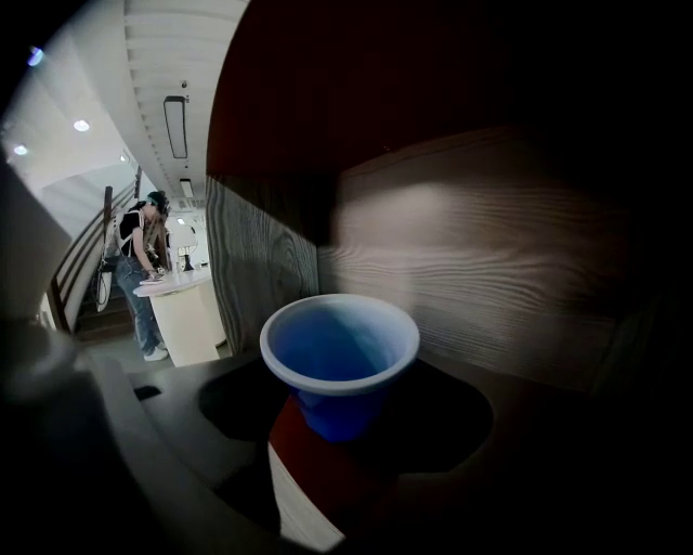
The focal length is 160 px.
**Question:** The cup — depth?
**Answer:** 10.3 centimeters.

